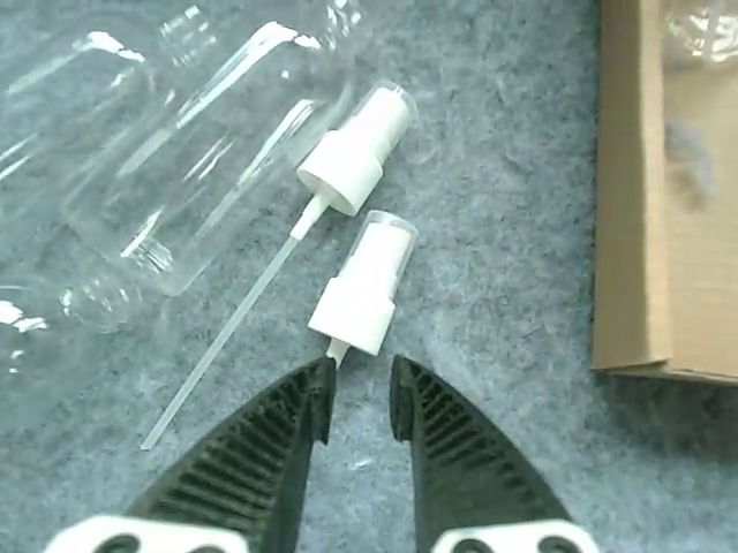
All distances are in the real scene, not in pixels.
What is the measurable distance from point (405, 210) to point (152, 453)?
0.368ft

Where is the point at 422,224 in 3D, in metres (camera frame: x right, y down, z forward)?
(0.013, -0.018, 0.172)

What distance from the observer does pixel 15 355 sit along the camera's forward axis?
0.574 feet

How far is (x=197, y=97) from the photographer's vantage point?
189 mm

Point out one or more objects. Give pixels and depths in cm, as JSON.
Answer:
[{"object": "carpet", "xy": [507, 230], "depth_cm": 16.9}]

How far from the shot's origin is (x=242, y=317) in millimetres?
171

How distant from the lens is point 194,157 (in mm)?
184

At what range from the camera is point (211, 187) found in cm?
18.1

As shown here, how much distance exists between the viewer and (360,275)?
15.5 cm

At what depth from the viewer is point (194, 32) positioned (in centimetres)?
19.4

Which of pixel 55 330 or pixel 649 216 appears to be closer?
pixel 649 216

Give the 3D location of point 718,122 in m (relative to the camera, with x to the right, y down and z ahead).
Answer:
(0.108, -0.050, 0.167)

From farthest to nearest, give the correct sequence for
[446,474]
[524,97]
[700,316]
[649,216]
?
[524,97] > [700,316] > [649,216] > [446,474]

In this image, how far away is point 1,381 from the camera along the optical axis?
0.174 metres

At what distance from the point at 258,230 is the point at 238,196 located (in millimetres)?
15

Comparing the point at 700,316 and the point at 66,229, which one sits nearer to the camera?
the point at 700,316

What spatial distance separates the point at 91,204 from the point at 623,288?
0.570 ft

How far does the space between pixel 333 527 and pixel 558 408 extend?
0.076 meters
